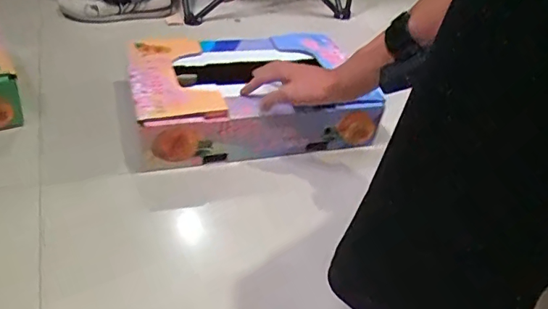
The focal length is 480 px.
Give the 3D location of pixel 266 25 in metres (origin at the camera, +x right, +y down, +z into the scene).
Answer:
(-0.021, -0.358, 1.330)

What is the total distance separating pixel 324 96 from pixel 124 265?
1.115ft

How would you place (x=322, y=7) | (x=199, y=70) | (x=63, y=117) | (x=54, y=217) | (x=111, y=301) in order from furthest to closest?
(x=322, y=7), (x=63, y=117), (x=199, y=70), (x=54, y=217), (x=111, y=301)

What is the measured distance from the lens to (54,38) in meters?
1.035

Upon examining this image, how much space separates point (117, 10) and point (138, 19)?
0.170ft

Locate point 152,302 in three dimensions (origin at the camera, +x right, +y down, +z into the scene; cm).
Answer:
(-14.4, 17.5, 56.8)

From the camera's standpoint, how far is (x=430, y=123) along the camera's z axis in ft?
1.215

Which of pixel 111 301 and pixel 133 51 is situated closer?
pixel 111 301

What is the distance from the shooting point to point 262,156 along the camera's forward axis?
78.0 cm

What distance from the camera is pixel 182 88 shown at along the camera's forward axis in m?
0.767

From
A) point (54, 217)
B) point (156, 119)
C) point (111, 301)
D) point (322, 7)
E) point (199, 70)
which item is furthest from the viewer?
point (322, 7)

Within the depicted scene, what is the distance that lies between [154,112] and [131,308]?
0.273 m

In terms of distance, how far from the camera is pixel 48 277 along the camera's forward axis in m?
0.552

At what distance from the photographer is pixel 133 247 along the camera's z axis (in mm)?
615

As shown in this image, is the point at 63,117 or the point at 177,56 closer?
the point at 177,56

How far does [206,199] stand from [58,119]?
43.6 cm

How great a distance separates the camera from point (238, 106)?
72.9 cm

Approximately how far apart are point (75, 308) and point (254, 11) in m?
0.966

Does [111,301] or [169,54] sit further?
[169,54]

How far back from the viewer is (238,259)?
0.631 metres

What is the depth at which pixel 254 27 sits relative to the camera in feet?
4.264

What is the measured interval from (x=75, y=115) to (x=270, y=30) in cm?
59.7

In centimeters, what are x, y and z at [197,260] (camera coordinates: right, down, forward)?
(-9.9, 13.7, 62.3)
